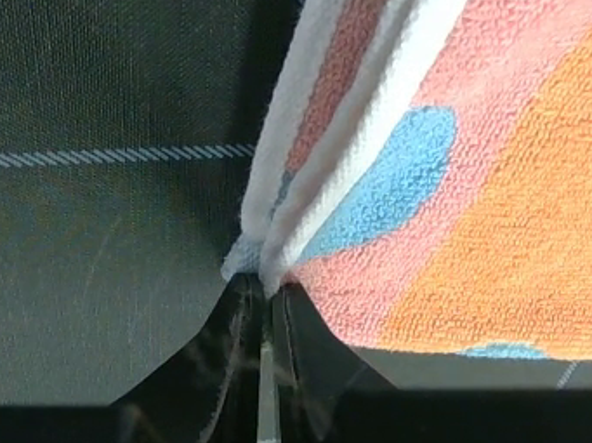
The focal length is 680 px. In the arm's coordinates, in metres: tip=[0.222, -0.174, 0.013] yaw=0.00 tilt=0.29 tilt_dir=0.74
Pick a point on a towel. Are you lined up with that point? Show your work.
Towel: pixel (547, 138)
Spot straight below the gripper: (259, 270)
Gap right in the image: about 0.051 m
Gap up in the image: about 0.039 m
Image right, in the arm's axes = (cos(yaw), sin(yaw)) = (cos(0.00), sin(0.00)) = (1.000, 0.000)
Image up, in the arm's axes = (-sin(yaw), cos(yaw)) = (0.000, 1.000)
Move = gap right * image right + gap up * image up = 0.051 * (1.000, 0.000) + 0.039 * (0.000, 1.000) = (0.051, 0.039) m
Target = tip + move = (0.222, -0.174) + (0.051, 0.039) = (0.273, -0.135) m
Length of the move = sqrt(0.051^2 + 0.039^2) = 0.064 m
Lined up (within 0.02 m)? 0.064 >= 0.02, so no
